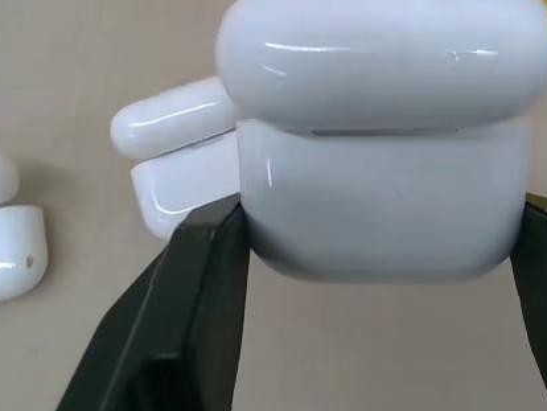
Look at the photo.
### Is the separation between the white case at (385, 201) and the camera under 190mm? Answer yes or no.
Yes

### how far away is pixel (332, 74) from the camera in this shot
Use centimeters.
Approximately 7.0cm.

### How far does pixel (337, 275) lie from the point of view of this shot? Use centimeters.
Depth: 8.8cm.

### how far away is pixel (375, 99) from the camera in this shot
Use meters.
It's roughly 0.071m from the lens.

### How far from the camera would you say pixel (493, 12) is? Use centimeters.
Approximately 6.8cm.

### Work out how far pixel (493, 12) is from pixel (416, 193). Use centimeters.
Best guess: 2.9cm.

